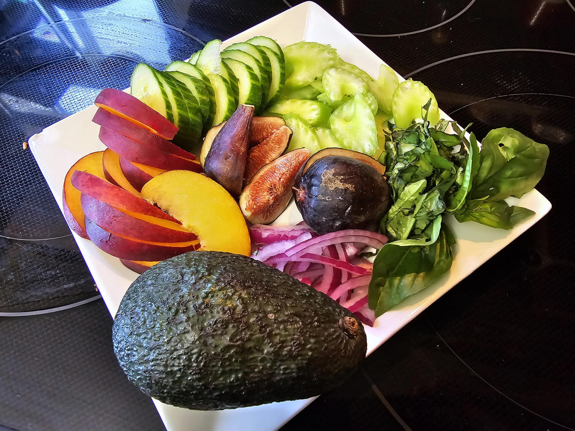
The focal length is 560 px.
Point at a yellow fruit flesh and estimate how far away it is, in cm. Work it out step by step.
Location: (201, 210)
Edges: (156, 176), (249, 245)
Apparent size = √((249 − 156)² + (245 − 176)²) = 116 px
Physical size ≈ 6.1 cm
Depth = focal length × physical size / apparent size = 560 × 6.1 / 116 = 29.4 cm
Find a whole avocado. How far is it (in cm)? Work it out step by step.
Location: (231, 334)
Edges: (114, 323), (366, 346)
Apparent size = √((366 − 114)² + (346 − 323)²) = 253 px
Physical size ≈ 10.0 cm
Depth = focal length × physical size / apparent size = 560 × 10.0 / 253 = 22.1 cm
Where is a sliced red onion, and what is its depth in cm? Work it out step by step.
Location: (339, 239)
Edges: (286, 251), (384, 235)
Apparent size = √((384 − 286)² + (251 − 235)²) = 99 px
Physical size ≈ 5.3 cm
Depth = focal length × physical size / apparent size = 560 × 5.3 / 99 = 30.0 cm
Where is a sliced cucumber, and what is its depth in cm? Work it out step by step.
Location: (206, 83)
Edges: (183, 61), (214, 115)
Apparent size = √((214 − 183)² + (115 − 61)²) = 62 px
Physical size ≈ 3.7 cm
Depth = focal length × physical size / apparent size = 560 × 3.7 / 62 = 33.4 cm
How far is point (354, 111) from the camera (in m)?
0.32
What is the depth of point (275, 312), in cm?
22.0
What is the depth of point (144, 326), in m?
0.22
